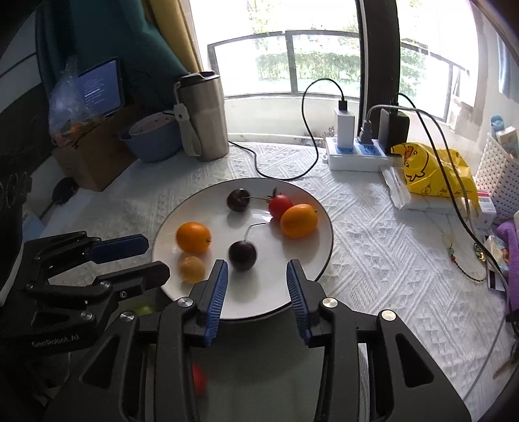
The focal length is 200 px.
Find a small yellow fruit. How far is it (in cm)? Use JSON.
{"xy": [192, 268], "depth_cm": 16.4}
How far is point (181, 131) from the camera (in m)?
0.305
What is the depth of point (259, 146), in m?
0.373
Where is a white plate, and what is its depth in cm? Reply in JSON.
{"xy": [311, 260], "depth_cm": 17.1}
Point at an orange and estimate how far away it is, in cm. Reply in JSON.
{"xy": [193, 237], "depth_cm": 18.3}
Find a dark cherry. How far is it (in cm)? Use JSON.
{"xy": [242, 255], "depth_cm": 16.6}
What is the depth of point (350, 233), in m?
0.200
